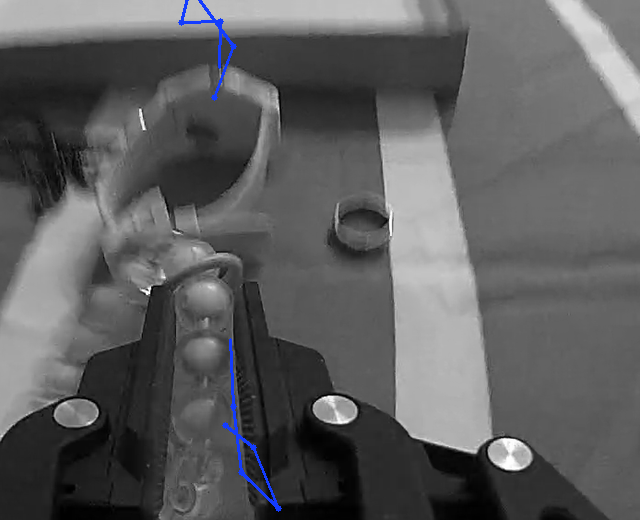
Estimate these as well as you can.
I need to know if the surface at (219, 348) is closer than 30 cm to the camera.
Yes

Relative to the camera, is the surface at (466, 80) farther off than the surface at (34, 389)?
Yes

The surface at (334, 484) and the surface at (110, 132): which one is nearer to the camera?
surface at (334, 484)

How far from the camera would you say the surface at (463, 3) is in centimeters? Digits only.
32.4

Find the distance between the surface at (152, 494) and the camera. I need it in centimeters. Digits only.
6.7

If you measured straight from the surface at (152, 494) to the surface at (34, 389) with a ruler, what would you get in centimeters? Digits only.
10.9

